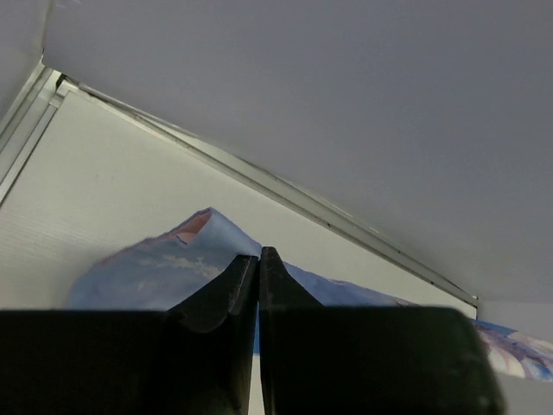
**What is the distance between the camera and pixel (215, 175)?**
53 centimetres

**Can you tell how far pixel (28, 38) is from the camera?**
35 centimetres

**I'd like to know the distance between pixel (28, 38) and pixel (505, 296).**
114 centimetres

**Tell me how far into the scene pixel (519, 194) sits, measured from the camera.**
46 centimetres

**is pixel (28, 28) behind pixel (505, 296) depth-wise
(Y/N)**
N

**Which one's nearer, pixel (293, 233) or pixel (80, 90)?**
pixel (80, 90)

